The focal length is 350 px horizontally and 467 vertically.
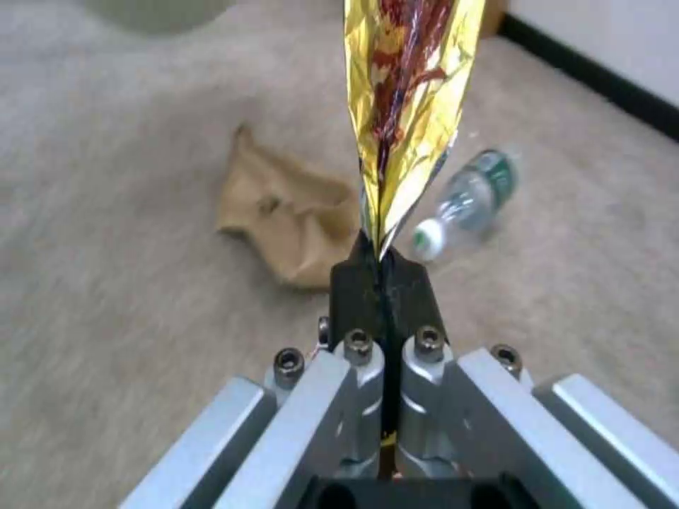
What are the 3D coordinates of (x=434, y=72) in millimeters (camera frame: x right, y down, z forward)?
(31, -45, 111)

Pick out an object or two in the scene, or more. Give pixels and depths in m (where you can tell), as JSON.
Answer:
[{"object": "small clear bottle", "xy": [467, 202]}, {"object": "crumpled tan paper bag", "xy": [291, 212], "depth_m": 0.321}, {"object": "long gold-brown snack wrapper", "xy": [407, 98], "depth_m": 0.113}]

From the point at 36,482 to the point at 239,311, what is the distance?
0.152 m

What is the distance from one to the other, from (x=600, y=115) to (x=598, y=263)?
0.451 meters

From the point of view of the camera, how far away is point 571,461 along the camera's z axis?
0.058m

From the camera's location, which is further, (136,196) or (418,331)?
(136,196)

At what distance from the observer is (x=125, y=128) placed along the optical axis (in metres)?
0.418

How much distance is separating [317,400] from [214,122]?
0.450m

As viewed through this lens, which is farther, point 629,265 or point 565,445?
point 629,265

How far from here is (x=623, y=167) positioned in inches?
24.46

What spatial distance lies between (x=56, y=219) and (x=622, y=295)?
62.6 centimetres

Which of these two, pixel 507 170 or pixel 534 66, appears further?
pixel 534 66

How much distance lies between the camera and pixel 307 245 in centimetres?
30.3

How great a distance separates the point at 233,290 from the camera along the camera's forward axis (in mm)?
317

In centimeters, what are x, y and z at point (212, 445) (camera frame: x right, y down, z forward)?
(-2.5, 2.7, 6.6)

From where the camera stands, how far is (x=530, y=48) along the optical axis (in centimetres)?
90.8

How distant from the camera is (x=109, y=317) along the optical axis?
0.918 feet

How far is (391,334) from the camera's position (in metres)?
0.101
